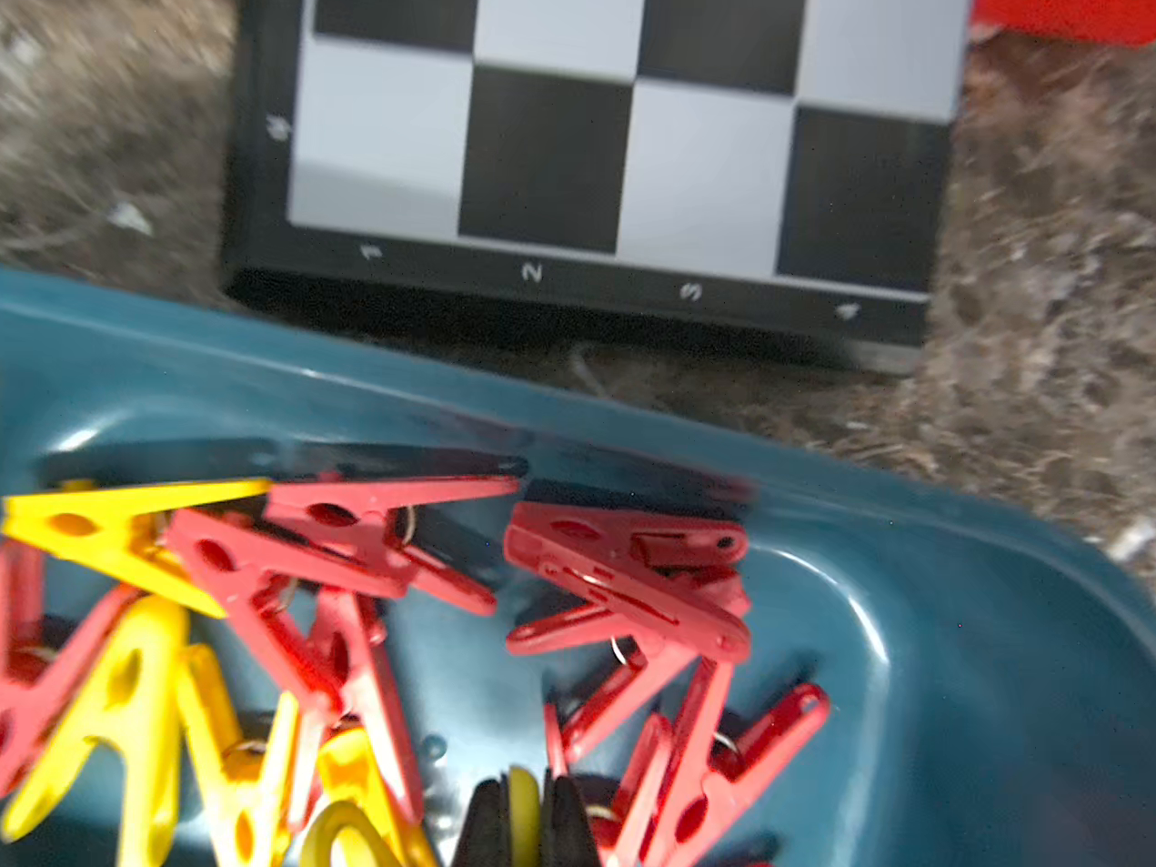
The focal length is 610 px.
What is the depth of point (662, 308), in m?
0.122
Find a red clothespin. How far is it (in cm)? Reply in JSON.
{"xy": [342, 515], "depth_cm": 14.3}
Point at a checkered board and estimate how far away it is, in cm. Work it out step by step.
Location: (621, 102)
Edge pixels: (239, 69), (950, 131)
Size in pixels = sqrt((950 - 239)^2 + (131 - 69)^2) = 714 px
Actual size ≈ 14.0 cm
Distance = focal length * actual size / size in pixels = 610 * 14.0 / 714 = 12.0 cm
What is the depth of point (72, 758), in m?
0.141
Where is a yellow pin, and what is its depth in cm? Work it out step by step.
Location: (124, 704)
Edge pixels: (68, 707), (179, 775)
Size in pixels = sqrt((179 - 68)^2 + (775 - 707)^2) = 130 px
Actual size ≈ 2.8 cm
Distance = focal length * actual size / size in pixels = 610 * 2.8 / 130 = 13.1 cm
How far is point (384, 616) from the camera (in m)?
0.151
